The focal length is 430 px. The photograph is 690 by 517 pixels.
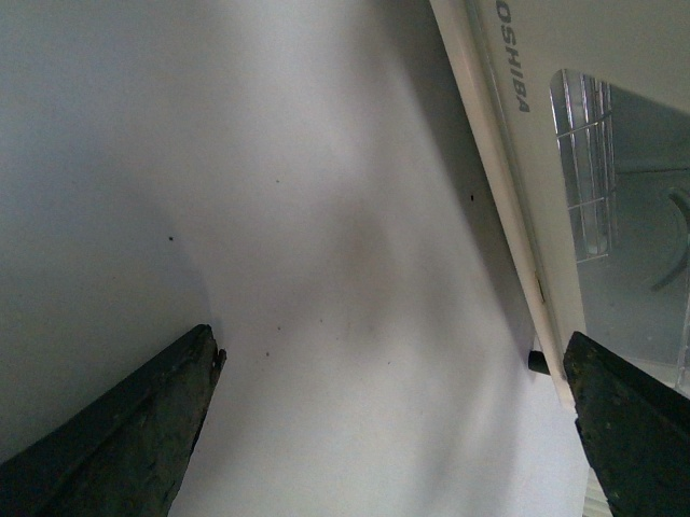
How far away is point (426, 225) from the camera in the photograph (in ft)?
0.615

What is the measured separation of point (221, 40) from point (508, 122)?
0.321 feet

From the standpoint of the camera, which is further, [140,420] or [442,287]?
[442,287]

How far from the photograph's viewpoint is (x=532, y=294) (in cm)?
21.9

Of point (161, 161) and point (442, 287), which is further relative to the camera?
point (442, 287)

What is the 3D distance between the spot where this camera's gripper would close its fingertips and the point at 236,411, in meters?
0.040

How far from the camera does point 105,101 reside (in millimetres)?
80

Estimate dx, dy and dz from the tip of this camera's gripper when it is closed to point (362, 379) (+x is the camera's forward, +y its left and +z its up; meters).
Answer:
(0.055, 0.002, -0.020)

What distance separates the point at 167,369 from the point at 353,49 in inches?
4.46

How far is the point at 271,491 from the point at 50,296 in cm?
8.1

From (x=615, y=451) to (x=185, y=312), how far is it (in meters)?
0.092

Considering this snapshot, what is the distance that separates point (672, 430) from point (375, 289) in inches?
3.93

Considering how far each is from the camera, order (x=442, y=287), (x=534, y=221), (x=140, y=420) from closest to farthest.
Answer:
(x=140, y=420) < (x=534, y=221) < (x=442, y=287)

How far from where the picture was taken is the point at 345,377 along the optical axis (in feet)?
0.484

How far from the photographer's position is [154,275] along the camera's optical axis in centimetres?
9.0

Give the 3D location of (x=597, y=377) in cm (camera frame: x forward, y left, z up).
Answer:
(8.6, -5.1, -2.3)

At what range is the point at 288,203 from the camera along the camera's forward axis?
4.70 inches

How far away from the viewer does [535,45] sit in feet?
0.393

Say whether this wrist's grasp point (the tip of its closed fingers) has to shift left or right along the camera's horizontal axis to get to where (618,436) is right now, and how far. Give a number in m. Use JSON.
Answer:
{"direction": "right", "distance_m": 0.043}

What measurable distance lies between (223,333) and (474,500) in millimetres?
237

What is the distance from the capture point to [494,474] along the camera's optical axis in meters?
0.295

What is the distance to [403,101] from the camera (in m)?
0.166

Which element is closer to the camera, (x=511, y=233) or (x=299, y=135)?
(x=299, y=135)

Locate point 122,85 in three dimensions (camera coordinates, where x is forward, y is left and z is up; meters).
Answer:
(0.083, 0.043, 0.035)

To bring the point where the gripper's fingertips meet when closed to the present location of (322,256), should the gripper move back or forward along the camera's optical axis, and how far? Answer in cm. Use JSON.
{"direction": "forward", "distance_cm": 3.1}

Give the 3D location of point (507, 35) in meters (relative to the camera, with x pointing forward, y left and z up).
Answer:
(0.122, -0.047, 0.066)

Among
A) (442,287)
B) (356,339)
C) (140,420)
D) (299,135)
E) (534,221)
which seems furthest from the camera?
(442,287)
